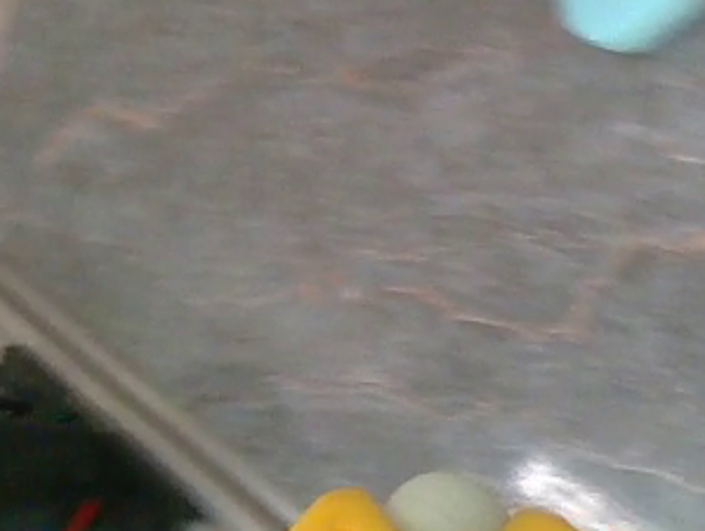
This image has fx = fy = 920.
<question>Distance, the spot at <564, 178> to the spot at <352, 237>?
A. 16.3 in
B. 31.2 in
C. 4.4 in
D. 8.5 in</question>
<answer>C</answer>
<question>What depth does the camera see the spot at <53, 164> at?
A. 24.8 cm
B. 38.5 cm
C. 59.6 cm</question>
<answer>C</answer>
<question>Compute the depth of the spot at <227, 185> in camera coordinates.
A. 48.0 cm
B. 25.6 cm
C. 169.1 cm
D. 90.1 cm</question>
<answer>A</answer>
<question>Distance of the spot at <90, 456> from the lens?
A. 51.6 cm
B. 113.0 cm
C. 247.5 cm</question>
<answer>A</answer>
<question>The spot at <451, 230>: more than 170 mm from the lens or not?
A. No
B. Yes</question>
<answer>B</answer>
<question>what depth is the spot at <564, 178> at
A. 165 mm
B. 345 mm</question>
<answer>B</answer>
